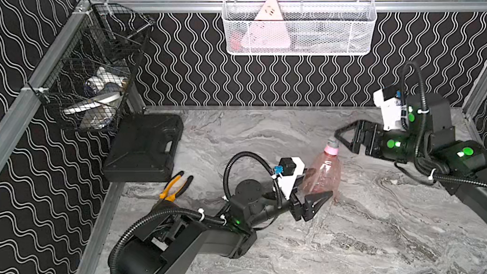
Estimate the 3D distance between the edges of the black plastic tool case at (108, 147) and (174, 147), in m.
0.191
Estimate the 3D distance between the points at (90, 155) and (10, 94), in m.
0.315
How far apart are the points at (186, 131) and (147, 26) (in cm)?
36.4
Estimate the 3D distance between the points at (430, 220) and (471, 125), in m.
0.486
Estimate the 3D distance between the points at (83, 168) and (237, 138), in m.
0.451
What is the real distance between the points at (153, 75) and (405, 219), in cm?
92.3
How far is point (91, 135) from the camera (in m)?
0.980
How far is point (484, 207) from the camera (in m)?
0.500
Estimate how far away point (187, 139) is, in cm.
114.9
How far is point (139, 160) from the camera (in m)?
1.017
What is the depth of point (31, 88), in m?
0.704
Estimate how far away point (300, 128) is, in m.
1.176
